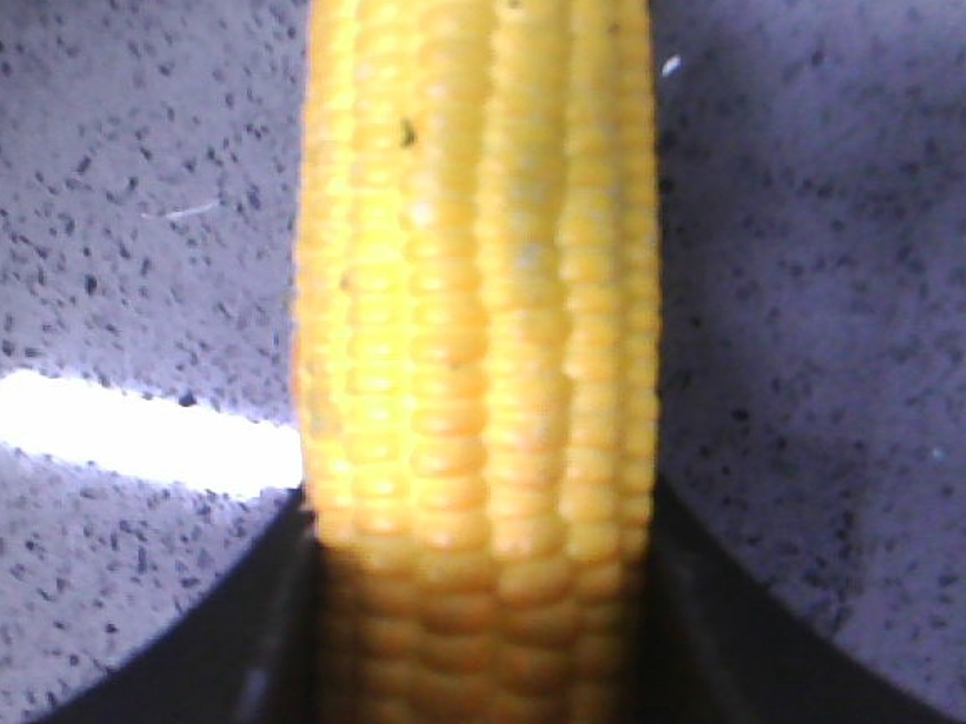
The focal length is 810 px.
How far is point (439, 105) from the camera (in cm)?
8.6
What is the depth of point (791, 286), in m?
0.13
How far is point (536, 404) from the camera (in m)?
0.08
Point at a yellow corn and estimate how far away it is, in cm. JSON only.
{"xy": [479, 264], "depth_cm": 8.4}
